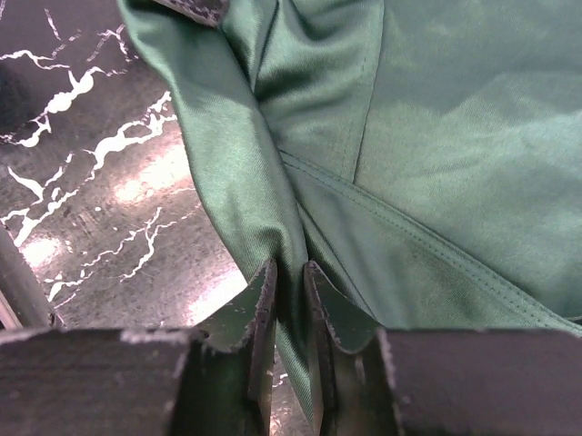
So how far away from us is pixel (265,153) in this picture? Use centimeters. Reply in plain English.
The estimated depth of pixel (265,153) from the camera is 14.5 centimeters.
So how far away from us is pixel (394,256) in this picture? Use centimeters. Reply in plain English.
The estimated depth of pixel (394,256) from the camera is 16.7 centimeters.
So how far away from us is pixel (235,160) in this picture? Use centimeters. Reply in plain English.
The estimated depth of pixel (235,160) from the camera is 14.3 centimeters.
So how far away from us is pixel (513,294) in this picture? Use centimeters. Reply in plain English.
The estimated depth of pixel (513,294) from the camera is 16.0 centimeters.
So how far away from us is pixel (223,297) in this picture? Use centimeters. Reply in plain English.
The estimated depth of pixel (223,297) from the camera is 18.3 centimeters.
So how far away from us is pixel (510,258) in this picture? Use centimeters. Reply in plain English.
The estimated depth of pixel (510,258) from the camera is 16.5 centimeters.
